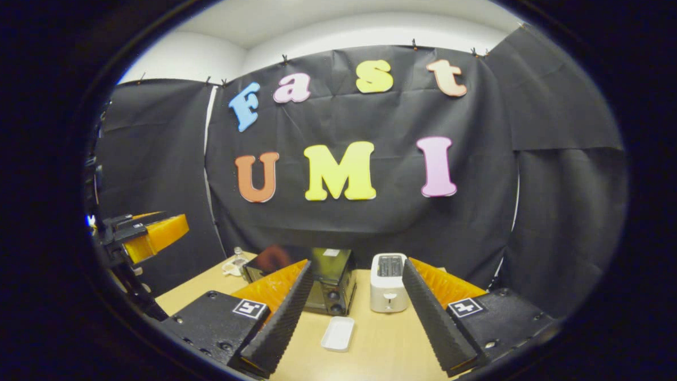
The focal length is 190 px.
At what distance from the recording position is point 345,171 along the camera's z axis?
889 millimetres

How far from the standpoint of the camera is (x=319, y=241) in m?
0.936

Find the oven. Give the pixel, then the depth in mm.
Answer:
[328,279], 448 mm

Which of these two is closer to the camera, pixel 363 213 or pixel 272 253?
pixel 272 253

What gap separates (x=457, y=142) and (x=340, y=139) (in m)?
0.575

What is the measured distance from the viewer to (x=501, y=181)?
0.641 meters

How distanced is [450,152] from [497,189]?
0.336m

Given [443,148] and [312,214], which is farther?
[312,214]

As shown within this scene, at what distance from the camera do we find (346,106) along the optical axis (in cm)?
85.4

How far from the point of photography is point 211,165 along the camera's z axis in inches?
44.14

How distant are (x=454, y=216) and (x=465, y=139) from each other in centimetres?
43.0

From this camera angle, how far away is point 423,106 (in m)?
0.744

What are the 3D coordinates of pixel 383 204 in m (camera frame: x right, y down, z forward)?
(0.210, 0.073, 0.838)

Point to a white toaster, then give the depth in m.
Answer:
(388, 282), 0.447 m

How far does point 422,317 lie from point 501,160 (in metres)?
0.977

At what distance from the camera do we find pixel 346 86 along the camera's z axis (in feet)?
2.766

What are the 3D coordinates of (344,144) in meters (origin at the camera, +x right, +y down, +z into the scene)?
(0.029, -0.257, 0.876)

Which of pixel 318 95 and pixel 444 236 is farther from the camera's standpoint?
pixel 318 95

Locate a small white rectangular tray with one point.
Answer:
(337, 332)

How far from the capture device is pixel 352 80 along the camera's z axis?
831mm
